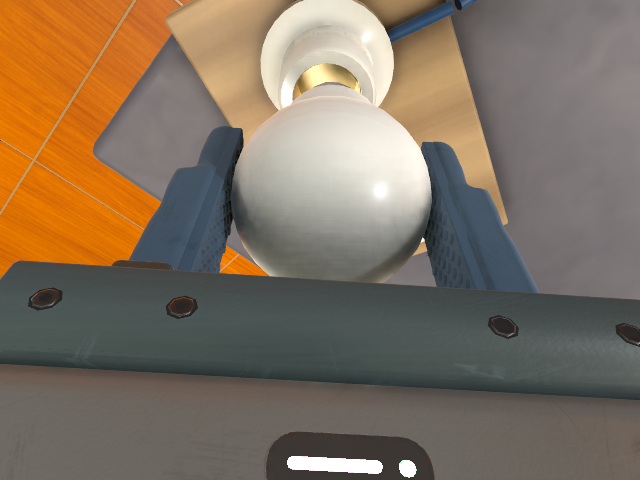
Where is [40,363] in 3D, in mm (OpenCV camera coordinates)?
(-39, 17, 64)

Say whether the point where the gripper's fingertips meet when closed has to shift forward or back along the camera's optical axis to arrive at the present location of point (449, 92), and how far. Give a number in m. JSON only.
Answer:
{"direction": "forward", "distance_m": 0.091}

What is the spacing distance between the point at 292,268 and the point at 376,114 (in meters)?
0.047

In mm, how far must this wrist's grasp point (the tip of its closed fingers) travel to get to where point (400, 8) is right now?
114

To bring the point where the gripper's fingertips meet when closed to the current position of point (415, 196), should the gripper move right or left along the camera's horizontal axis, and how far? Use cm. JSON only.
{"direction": "right", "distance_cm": 2.1}

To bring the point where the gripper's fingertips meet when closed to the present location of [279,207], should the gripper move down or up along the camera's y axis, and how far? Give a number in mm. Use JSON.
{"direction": "down", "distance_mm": 20}

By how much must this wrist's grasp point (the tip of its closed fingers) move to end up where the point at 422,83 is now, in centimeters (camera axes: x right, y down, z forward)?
(5.1, -5.6, 8.8)

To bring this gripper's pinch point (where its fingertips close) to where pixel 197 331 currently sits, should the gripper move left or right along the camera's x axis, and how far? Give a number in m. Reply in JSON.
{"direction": "left", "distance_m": 0.022}

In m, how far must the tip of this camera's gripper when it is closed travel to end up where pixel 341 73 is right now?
0.081

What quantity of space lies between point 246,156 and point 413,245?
5.2 cm

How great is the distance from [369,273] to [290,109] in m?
0.049

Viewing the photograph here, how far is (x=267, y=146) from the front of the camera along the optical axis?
12.0 cm

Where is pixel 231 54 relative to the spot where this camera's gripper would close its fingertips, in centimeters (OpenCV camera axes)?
(-5.0, -6.9, 8.0)

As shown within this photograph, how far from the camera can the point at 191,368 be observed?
6.4 cm

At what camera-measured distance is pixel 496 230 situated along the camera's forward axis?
0.383 feet

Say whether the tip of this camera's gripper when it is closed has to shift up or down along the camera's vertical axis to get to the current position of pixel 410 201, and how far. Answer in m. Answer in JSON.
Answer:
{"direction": "down", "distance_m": 0.018}

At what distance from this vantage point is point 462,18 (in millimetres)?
246

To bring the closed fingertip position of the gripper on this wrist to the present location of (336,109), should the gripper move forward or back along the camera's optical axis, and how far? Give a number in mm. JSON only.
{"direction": "back", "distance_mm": 40}

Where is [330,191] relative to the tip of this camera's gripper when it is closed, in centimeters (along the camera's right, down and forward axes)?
(-0.1, 1.6, -5.0)

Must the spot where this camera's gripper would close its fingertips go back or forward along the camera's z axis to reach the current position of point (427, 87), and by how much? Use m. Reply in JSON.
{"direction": "forward", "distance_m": 0.090}
